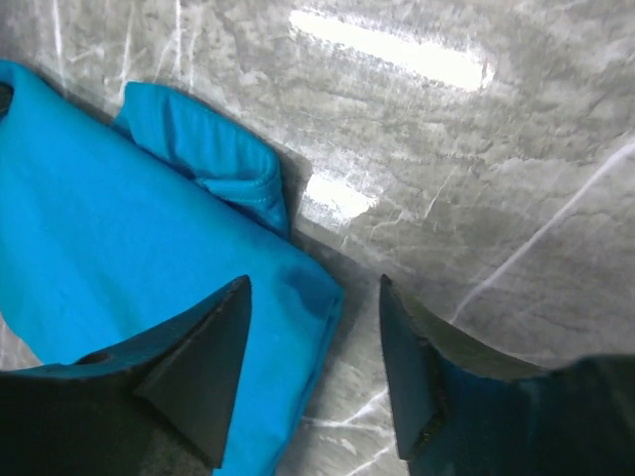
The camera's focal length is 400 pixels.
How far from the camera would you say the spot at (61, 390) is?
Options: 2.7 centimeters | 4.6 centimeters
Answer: 4.6 centimeters
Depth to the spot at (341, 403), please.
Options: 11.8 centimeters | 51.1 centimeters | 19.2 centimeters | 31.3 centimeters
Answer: 19.2 centimeters
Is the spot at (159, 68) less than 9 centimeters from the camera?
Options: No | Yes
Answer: No
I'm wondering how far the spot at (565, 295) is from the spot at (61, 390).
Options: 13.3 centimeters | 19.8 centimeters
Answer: 13.3 centimeters
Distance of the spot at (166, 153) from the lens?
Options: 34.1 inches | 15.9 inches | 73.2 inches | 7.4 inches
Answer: 7.4 inches
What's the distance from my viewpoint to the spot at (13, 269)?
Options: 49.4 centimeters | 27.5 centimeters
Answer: 27.5 centimeters
